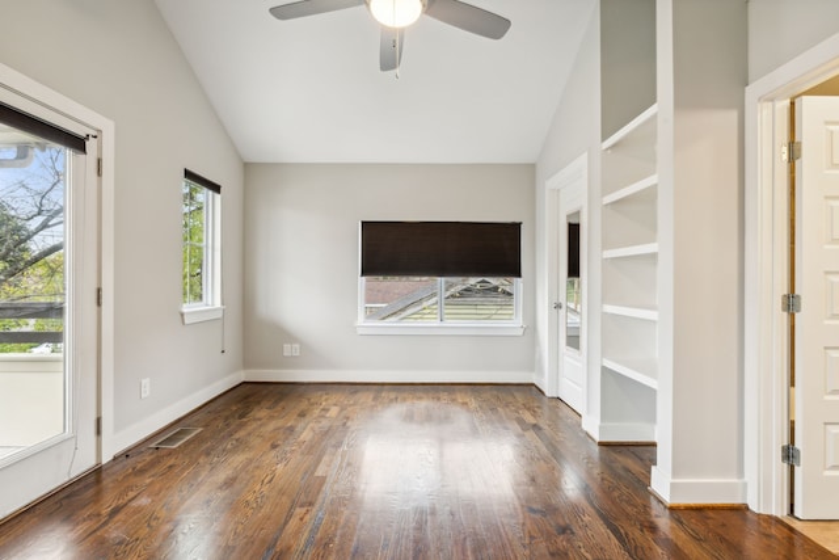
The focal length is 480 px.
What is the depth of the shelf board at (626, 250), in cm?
288.1
